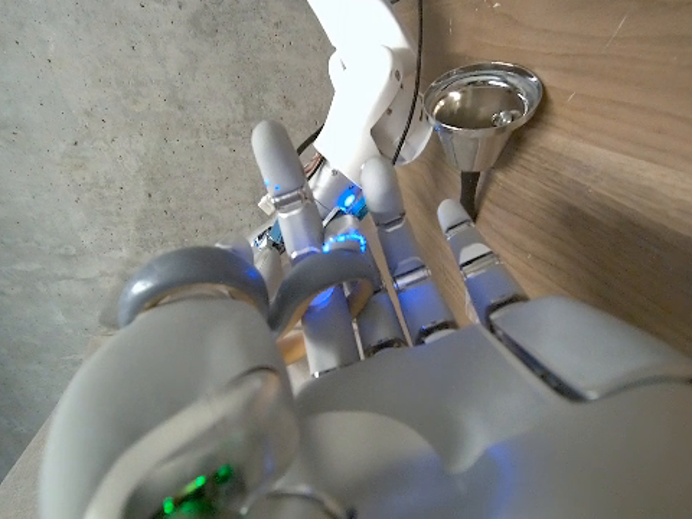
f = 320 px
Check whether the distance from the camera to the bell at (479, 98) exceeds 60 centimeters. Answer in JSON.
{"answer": false}
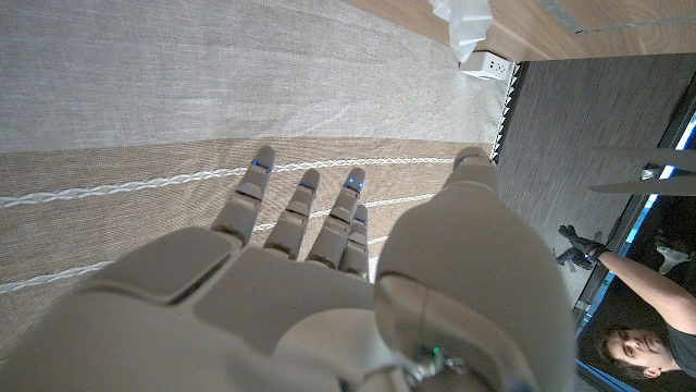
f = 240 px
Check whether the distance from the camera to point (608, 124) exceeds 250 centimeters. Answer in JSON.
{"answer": false}
